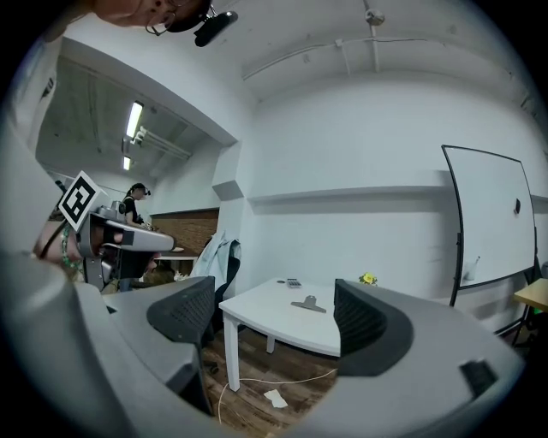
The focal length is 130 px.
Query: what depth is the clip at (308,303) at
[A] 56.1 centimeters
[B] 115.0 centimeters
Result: A
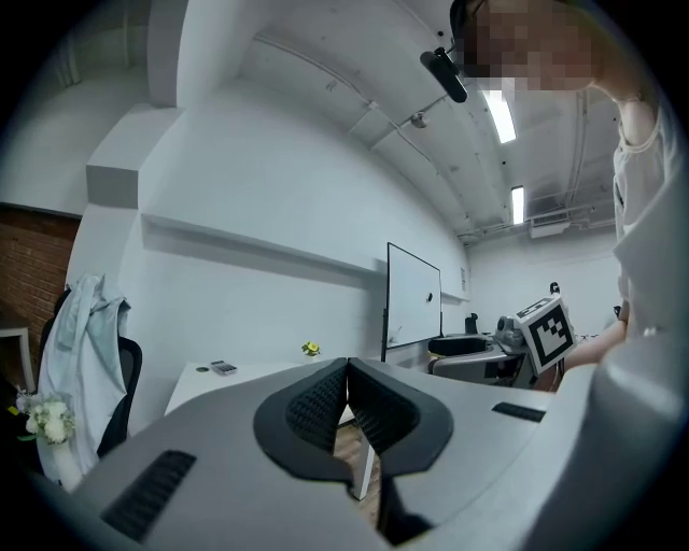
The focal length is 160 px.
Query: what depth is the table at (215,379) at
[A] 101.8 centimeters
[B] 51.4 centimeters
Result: B
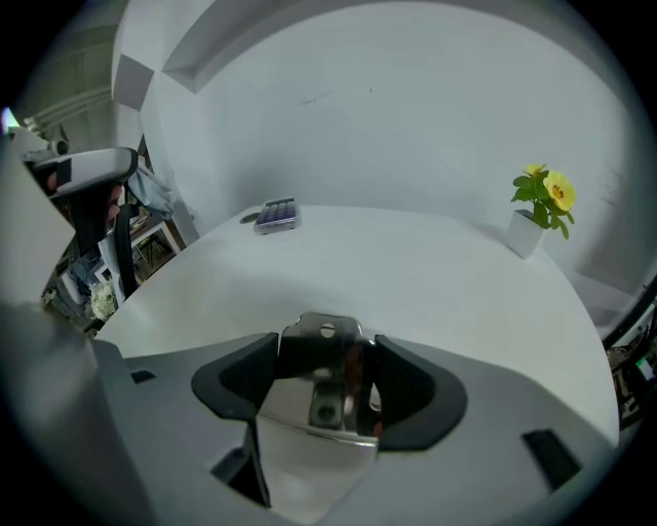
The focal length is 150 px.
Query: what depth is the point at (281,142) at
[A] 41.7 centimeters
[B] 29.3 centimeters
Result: A
